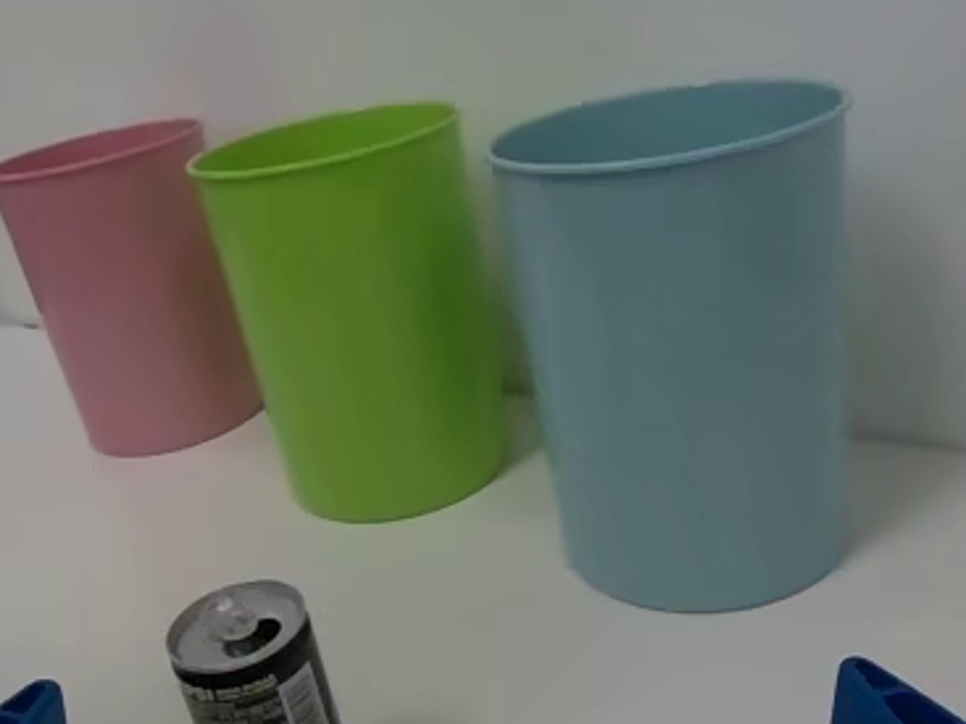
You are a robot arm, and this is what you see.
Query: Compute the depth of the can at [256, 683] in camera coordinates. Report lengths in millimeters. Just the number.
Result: 360
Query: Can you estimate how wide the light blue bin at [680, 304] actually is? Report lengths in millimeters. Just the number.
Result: 141
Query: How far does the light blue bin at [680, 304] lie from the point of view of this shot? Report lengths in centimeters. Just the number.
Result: 43
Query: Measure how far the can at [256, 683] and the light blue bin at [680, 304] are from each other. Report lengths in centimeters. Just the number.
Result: 22
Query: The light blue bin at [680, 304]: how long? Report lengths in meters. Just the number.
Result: 0.26
